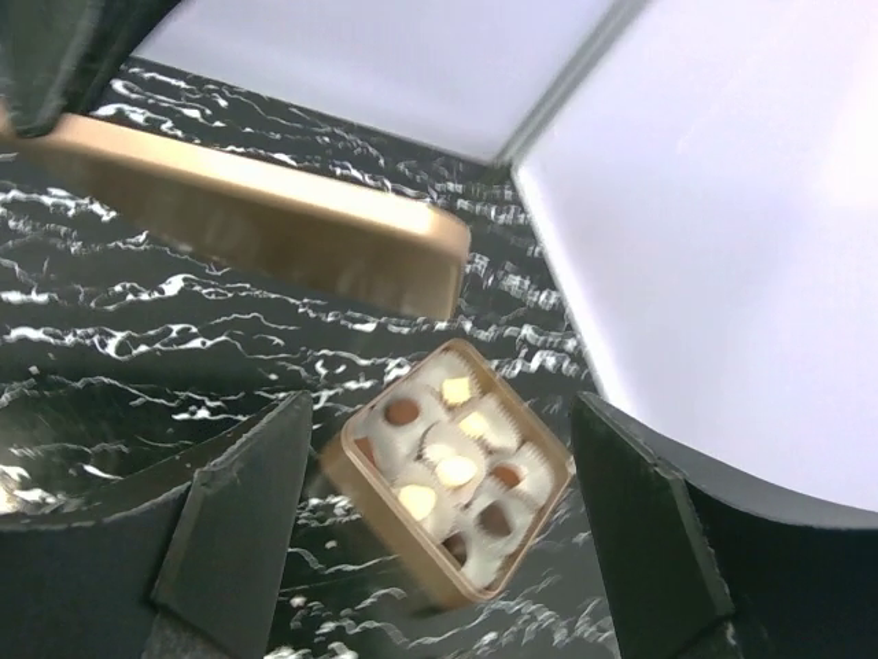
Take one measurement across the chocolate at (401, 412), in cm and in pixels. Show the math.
Physical size ≈ 3.5 cm
Opposite edges: (384, 412), (419, 412)
Size in the image = 419 - 384 = 35 px
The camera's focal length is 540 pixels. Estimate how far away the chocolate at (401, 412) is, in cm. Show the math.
Distance from the camera = focal length * physical size / size in the image = 540 * 3.5 / 35 = 54.0 cm
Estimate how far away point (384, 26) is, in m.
0.71
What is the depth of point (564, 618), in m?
0.51
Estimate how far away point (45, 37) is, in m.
0.17
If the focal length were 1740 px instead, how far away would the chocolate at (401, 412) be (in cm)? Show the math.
Distance from the camera = focal length * physical size / size in the image = 1740 * 3.5 / 35 = 174.0 cm
